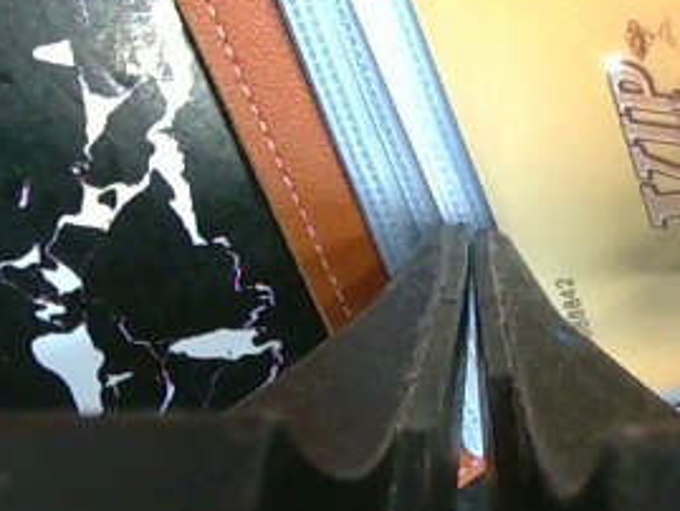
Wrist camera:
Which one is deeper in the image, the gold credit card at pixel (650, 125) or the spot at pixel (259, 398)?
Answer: the gold credit card at pixel (650, 125)
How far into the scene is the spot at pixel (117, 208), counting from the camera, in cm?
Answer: 13.7 cm
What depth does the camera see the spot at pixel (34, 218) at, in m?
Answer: 0.132 m
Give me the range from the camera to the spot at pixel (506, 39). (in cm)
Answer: 12.8 cm
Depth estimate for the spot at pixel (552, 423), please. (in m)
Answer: 0.078 m
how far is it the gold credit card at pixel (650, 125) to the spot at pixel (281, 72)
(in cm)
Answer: 5.1 cm
